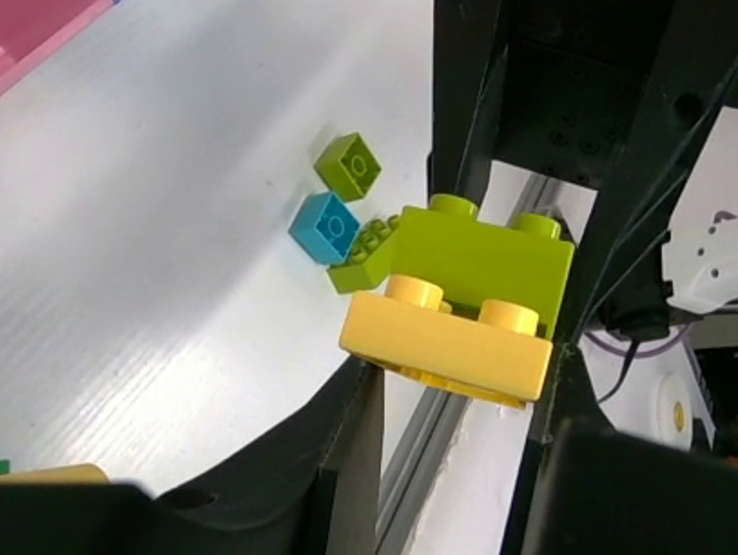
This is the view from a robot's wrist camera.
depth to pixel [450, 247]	13 centimeters
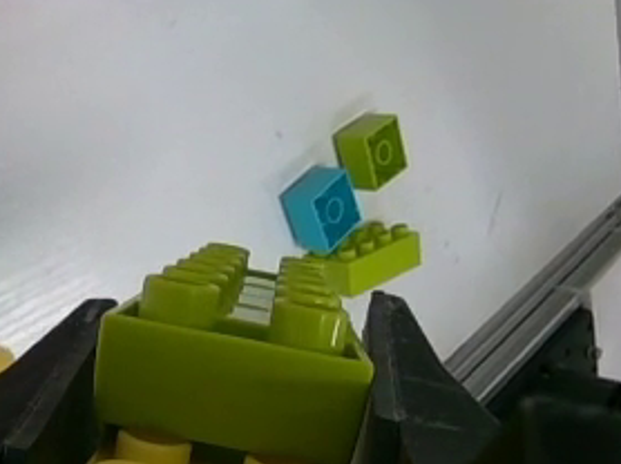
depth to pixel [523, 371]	66 centimeters
